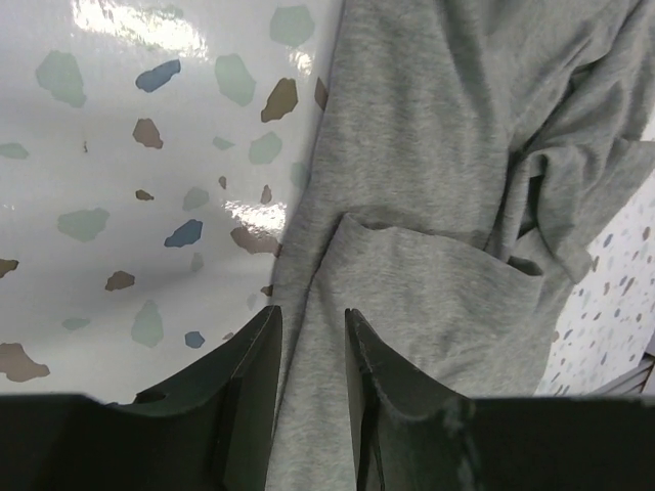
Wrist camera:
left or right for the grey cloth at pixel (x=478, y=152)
right

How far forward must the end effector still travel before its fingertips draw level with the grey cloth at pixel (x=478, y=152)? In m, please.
0.10 metres

